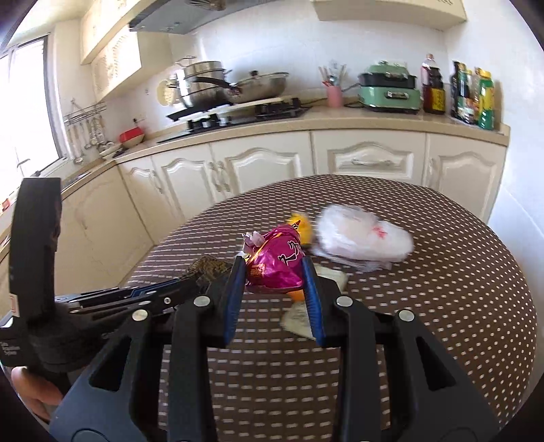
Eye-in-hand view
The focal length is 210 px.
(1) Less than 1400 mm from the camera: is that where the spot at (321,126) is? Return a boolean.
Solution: True
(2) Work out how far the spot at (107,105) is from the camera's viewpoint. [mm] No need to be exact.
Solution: The spot at (107,105) sits about 1285 mm away.
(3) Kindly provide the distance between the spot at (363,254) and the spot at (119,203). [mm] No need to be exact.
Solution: Approximately 1445 mm.
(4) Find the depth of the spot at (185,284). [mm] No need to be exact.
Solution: The spot at (185,284) sits about 158 mm away.
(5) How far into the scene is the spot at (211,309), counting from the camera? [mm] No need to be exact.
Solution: Around 72 mm.
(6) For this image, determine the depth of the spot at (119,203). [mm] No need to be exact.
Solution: About 1116 mm from the camera.
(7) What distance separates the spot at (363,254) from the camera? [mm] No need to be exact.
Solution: Roughly 195 mm from the viewpoint.
